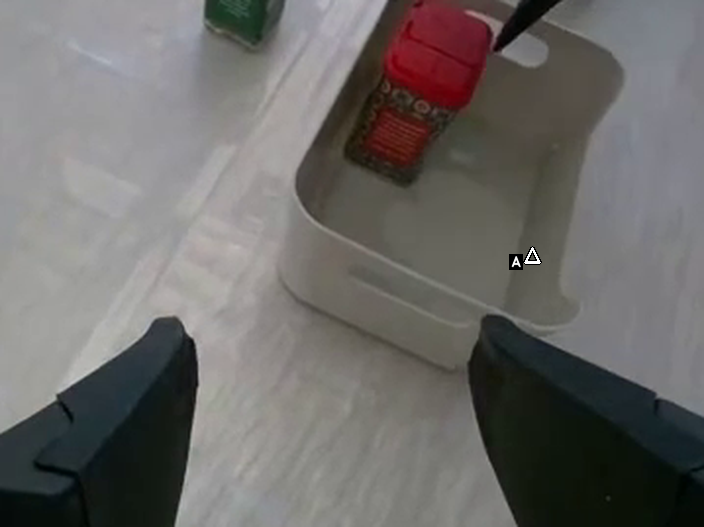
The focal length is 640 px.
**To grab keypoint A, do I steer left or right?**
right

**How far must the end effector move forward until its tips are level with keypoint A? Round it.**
approximately 25 cm

